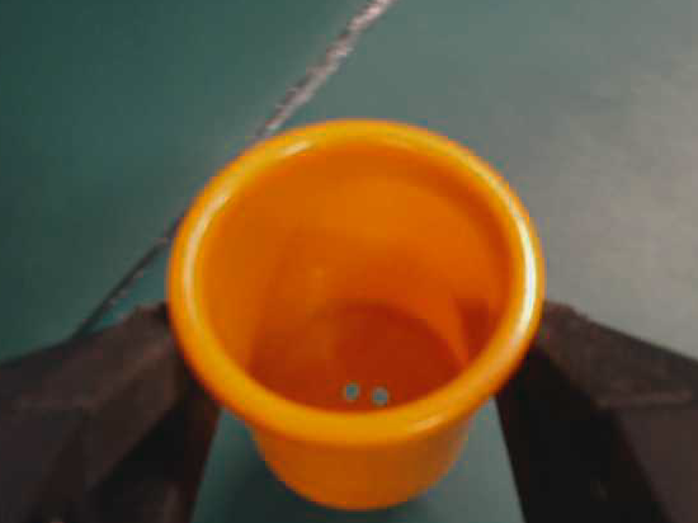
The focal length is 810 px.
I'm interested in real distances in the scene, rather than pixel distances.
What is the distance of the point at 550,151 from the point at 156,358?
146 mm

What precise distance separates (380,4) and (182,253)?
0.555 ft

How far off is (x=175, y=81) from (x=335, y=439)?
17.5 cm

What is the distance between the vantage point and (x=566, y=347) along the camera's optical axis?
0.108 m

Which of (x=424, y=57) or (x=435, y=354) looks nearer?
(x=435, y=354)

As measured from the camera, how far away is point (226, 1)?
0.891 ft

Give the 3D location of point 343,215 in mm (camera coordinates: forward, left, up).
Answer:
(143, 1, 8)

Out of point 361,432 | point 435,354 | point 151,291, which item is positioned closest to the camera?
point 361,432

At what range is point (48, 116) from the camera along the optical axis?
0.808 feet

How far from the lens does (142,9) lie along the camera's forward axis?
27.3 cm

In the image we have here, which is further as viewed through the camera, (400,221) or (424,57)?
(424,57)

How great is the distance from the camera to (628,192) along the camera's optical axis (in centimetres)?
21.1

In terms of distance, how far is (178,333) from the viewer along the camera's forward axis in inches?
4.46

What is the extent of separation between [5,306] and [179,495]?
0.102 m

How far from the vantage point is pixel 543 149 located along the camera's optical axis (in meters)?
0.222

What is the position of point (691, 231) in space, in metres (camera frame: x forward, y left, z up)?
(0.203, -0.086, 0.008)

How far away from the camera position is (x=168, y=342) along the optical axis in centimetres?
11.4

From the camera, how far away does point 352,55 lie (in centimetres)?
25.1

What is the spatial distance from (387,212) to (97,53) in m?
0.159

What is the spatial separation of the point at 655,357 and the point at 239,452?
0.344 feet

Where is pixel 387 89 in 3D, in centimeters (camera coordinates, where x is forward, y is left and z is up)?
(24.1, -1.1, 5.1)

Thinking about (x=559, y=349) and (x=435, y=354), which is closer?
(x=559, y=349)

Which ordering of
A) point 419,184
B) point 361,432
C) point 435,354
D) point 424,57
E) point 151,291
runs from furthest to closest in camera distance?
point 424,57 → point 151,291 → point 435,354 → point 419,184 → point 361,432
